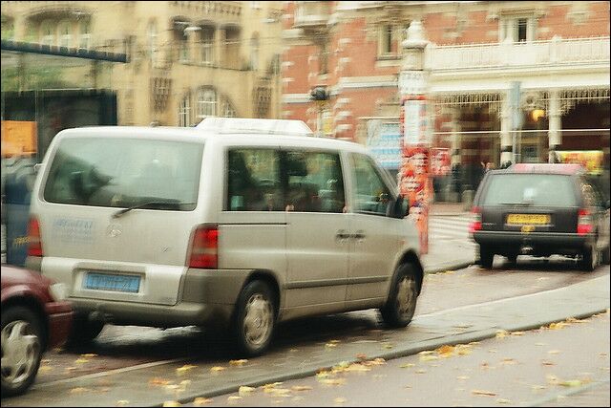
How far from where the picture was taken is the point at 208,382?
1427 centimetres

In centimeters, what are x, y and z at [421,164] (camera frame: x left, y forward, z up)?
(-199, 3656, 67)

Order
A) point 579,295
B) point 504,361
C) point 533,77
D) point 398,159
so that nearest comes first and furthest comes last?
point 504,361
point 579,295
point 398,159
point 533,77

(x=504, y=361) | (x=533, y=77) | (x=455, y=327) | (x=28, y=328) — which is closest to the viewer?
(x=28, y=328)

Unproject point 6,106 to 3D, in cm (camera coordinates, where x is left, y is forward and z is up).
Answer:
(359, 2561, 117)

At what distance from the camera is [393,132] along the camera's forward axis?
40.9 metres

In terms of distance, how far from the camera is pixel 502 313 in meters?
22.5

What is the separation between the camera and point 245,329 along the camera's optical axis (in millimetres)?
16297

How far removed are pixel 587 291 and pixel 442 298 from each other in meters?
2.14

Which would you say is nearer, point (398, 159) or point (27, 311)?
point (27, 311)

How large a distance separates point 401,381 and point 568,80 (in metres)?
61.5

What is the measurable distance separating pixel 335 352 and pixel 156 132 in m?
2.42

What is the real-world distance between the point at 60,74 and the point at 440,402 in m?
14.7

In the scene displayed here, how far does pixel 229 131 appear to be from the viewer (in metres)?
16.7

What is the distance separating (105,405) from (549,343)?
682 centimetres

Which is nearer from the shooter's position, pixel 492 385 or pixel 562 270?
pixel 492 385

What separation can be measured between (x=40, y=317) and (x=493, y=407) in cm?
306

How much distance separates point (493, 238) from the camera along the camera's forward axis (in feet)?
108

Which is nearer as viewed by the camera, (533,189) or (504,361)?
(504,361)

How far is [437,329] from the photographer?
20.1 metres

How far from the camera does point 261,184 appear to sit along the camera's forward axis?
659 inches

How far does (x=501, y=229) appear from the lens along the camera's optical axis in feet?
108

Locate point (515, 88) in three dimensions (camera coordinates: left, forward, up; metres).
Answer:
(-3.98, 40.53, 2.20)
